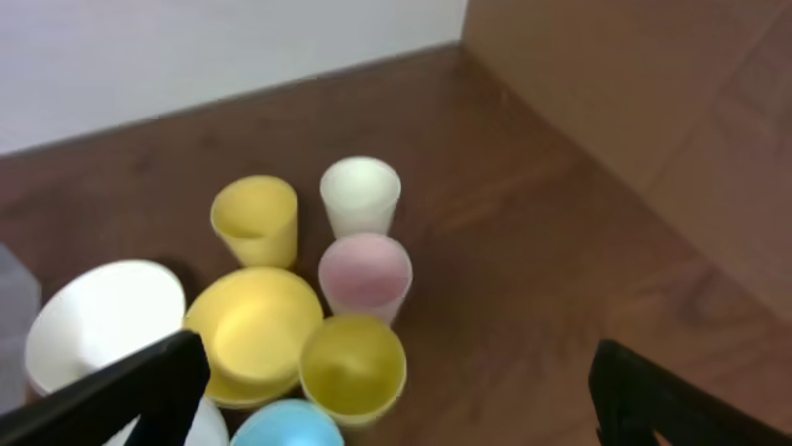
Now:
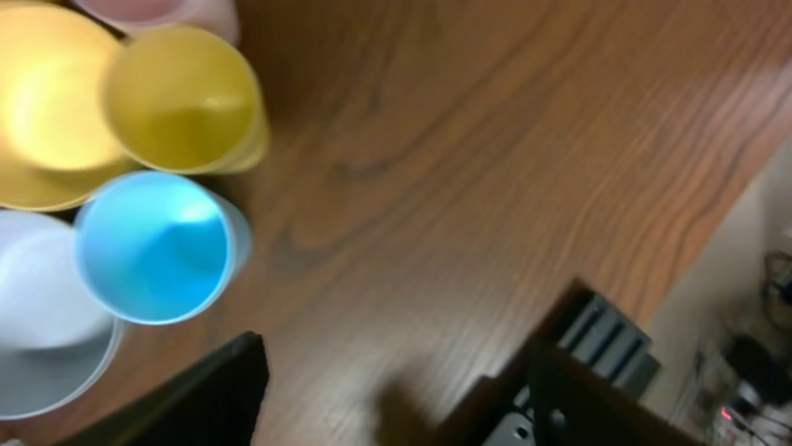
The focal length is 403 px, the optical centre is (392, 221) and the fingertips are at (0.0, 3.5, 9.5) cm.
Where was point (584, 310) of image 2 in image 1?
out of view
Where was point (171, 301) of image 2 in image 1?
out of view
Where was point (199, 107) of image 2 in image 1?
[340, 365]
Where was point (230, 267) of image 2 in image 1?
out of view
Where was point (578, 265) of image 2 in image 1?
out of view
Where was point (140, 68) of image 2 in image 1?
[330, 336]
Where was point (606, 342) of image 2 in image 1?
out of view
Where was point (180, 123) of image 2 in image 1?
[329, 373]
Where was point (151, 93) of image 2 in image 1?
[328, 350]
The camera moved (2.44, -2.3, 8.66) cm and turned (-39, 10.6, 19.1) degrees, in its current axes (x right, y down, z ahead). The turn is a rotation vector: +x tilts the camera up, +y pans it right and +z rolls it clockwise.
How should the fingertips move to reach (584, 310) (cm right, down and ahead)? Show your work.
Same point in image 1: out of view, so can't triangulate
Depth by eye ≈ 29.7 cm
Right of the camera ≈ 14.3 cm
Down from the camera ≈ 6.6 cm
From the fingertips = (right, down, depth) - fingertips = (14.3, 6.6, 29.7) - (0.0, 3.5, 9.5) = (14.3, 3.1, 20.2) cm
Would the fingertips close on that exact spot? no
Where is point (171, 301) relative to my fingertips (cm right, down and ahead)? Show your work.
Same point in image 1: out of view, so can't triangulate
Depth by eye ≈ 22.3 cm
Right of the camera = (x - centre x) · depth / focal length = (171 - 392) · 22.3 / 403 = -12.2 cm
Down from the camera = (y - centre y) · depth / focal length = (301 - 221) · 22.3 / 403 = 4.4 cm
From the fingertips = (right, down, depth) - fingertips = (-12.2, 4.4, 22.3) - (0.0, 3.5, 9.5) = (-12.2, 0.9, 12.8) cm
Would the fingertips close on that exact spot? no
